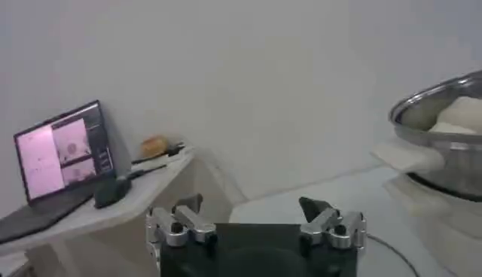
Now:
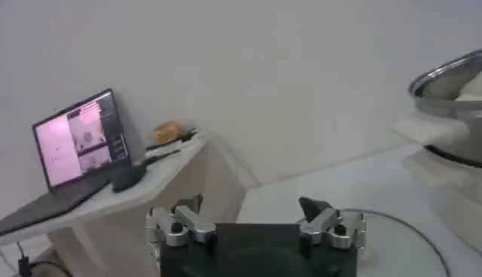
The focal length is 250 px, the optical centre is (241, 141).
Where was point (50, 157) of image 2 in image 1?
[31, 168]
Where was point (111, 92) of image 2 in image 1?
[97, 104]
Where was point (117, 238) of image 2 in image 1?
[99, 253]
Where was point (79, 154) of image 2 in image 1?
[62, 166]
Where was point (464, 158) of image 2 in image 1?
[440, 186]
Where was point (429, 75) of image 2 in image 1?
[408, 101]
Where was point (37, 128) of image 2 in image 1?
[19, 138]
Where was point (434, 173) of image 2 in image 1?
[412, 199]
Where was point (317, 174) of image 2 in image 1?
[303, 190]
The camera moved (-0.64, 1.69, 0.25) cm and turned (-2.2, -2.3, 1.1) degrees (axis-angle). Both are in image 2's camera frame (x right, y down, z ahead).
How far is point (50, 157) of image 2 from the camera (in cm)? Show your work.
Match in image 1: (31, 168)
Lens distortion: small
With the camera's turn undone = (31, 168) rotated by (2.2, 2.3, -1.1) degrees = (49, 161)
Parallax in y = 161 - 157 = 4 px, too small to triangulate
Depth ~ 83.5 cm
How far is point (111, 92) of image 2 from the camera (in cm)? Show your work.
Match in image 1: (97, 104)
Lens distortion: small
With the camera's turn undone = (97, 104) rotated by (2.2, 2.3, -1.1) degrees = (108, 98)
Parallax in y = 98 - 92 = 6 px, too small to triangulate
Depth ~ 76.1 cm
